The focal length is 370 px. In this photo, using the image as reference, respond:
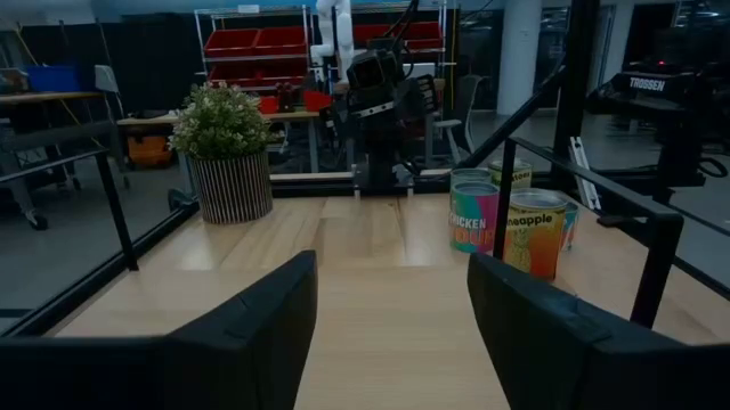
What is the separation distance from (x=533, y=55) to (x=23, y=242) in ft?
15.61

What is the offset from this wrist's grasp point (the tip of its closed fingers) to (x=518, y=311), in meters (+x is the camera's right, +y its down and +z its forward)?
(0.023, 0.004, -0.029)

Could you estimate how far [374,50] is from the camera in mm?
573

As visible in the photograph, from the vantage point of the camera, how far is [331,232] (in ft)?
1.95

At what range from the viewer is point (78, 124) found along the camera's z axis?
9.448 feet

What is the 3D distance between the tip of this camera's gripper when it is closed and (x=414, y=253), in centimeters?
41.4

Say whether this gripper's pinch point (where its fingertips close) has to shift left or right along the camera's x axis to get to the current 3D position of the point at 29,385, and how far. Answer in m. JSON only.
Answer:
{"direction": "left", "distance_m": 0.043}

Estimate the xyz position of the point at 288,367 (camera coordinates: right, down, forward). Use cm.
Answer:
(-1.6, 3.3, 7.5)

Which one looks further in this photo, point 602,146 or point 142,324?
point 602,146

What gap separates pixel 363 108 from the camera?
1.918 feet

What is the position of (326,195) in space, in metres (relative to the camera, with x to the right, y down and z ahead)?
(-0.085, -0.027, 0.774)

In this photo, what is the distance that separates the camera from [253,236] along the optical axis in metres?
0.59

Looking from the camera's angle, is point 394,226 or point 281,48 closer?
point 394,226

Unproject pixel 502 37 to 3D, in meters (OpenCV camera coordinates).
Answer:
(1.399, -1.781, 3.805)

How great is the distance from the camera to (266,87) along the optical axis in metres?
3.10

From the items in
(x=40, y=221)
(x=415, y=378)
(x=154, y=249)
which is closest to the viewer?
(x=415, y=378)

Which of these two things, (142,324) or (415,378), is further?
(142,324)

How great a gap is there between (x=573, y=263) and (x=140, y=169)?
420.5cm

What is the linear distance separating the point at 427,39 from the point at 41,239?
3267 millimetres

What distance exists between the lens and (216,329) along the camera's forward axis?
0.06m

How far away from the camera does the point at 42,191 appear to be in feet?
12.20

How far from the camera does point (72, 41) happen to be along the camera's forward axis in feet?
10.87

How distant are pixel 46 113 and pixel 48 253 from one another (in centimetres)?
116.7

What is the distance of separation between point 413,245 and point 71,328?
0.42 metres

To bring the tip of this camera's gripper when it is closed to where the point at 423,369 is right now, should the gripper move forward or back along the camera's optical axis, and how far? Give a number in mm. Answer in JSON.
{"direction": "forward", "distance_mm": 204}

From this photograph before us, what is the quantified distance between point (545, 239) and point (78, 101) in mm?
3611

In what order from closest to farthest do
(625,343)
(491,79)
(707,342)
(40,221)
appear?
1. (625,343)
2. (707,342)
3. (40,221)
4. (491,79)
